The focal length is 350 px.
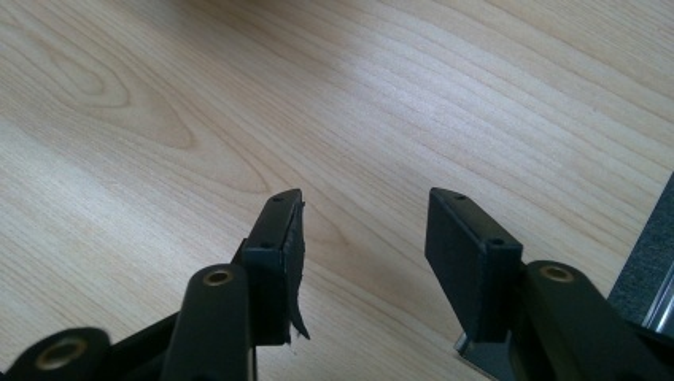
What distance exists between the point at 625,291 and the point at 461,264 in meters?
0.111

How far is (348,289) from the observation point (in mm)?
143

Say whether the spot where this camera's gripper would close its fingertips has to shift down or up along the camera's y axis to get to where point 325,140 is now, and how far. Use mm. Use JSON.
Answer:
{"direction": "up", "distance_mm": 28}

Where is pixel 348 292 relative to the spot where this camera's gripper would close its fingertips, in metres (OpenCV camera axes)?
(-0.004, 0.036, 0.031)

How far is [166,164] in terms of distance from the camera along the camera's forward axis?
152 millimetres

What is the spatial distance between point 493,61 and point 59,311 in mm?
218

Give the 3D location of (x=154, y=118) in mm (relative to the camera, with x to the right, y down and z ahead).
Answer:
(-82, -32, 155)

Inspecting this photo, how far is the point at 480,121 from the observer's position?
0.503 feet

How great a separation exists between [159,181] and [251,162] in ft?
0.135

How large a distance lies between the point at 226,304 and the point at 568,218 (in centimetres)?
14.6

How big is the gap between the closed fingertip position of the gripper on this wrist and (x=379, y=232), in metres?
0.037

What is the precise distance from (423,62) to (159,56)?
0.122 meters

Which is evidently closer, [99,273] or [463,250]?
[463,250]

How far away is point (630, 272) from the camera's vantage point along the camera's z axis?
0.468ft

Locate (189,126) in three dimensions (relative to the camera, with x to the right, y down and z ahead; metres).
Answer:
(-0.065, -0.029, 0.154)

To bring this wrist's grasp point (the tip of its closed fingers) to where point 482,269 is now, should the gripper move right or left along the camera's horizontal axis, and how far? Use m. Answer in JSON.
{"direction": "right", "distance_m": 0.022}

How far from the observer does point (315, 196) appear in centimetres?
14.9

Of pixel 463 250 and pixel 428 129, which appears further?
pixel 428 129

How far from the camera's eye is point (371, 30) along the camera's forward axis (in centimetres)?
16.0

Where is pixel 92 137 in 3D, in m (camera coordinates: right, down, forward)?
(-0.109, -0.024, 0.154)

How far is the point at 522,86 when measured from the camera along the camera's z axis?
0.155 metres

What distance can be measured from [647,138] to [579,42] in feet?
0.173

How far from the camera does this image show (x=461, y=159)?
151mm

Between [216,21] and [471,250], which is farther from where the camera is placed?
[216,21]

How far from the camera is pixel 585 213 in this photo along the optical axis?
147 mm
